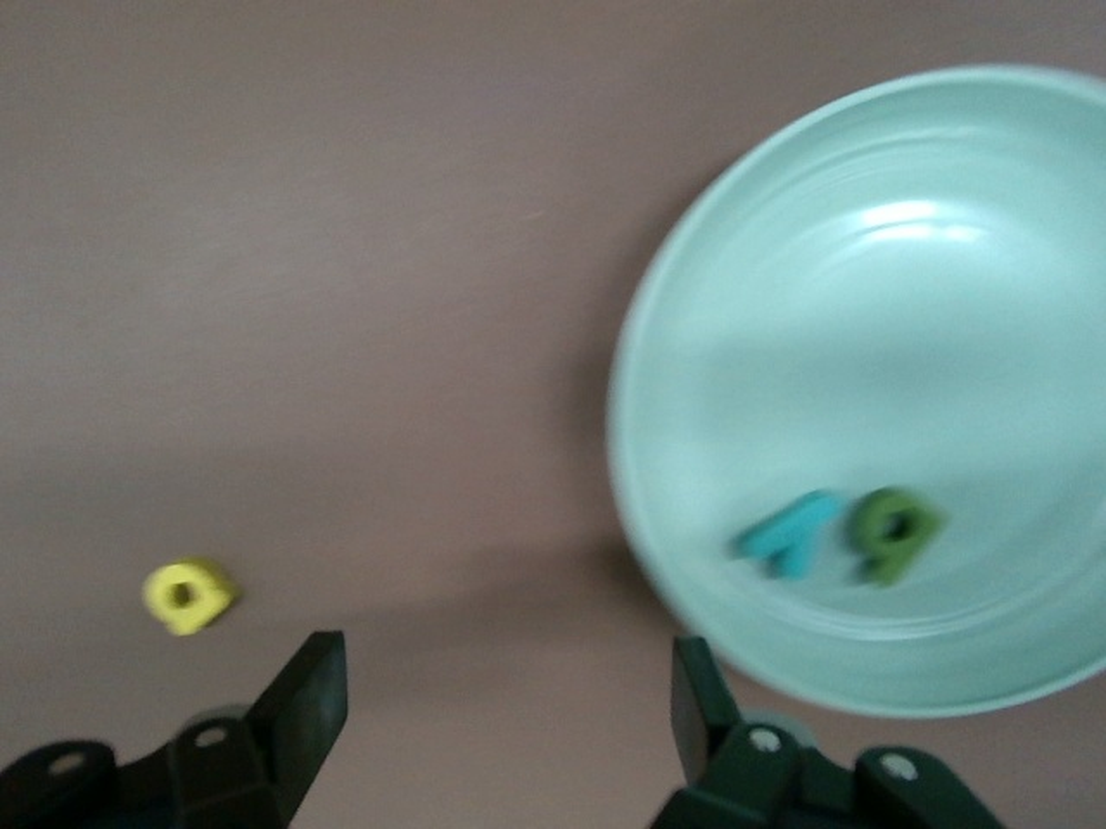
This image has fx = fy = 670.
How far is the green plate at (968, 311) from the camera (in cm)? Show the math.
Physical size ≈ 19.0 cm
Opposite edges: (857, 94), (857, 712)
Apparent size = 712 - 94 = 618 px
Depth = focal length × physical size / apparent size = 670 × 19.0 / 618 = 20.6 cm
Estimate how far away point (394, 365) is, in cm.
23.3
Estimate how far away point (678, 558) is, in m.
0.217
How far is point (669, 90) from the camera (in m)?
0.213
